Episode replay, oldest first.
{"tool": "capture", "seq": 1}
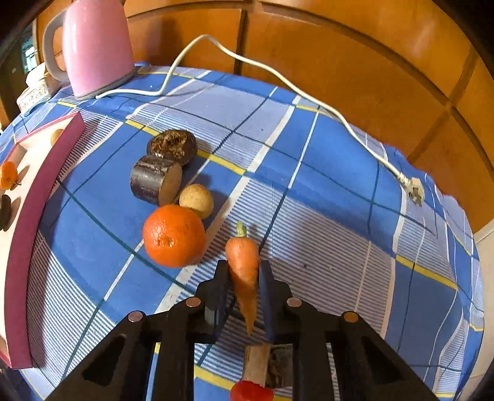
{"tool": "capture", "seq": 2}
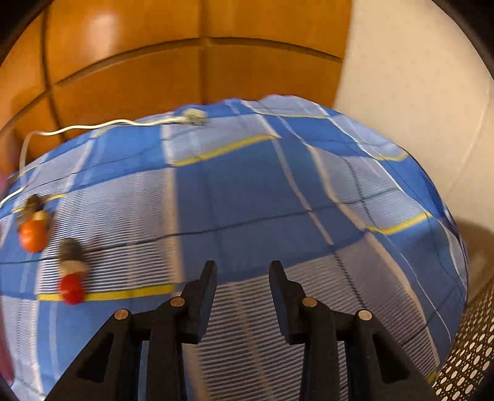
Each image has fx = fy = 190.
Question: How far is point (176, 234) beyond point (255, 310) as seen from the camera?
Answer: 3.8 cm.

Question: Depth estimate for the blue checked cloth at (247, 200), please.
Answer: 18.9 cm.

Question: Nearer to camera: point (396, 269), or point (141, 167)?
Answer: Point (396, 269).

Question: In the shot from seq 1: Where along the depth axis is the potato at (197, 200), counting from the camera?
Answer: 12.5 cm.

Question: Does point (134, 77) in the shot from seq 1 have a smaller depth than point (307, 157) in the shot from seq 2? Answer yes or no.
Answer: No.

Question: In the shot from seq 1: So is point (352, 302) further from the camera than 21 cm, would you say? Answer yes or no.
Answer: No.

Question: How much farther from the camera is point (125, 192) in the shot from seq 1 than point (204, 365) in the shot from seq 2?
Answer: 5.0 cm.

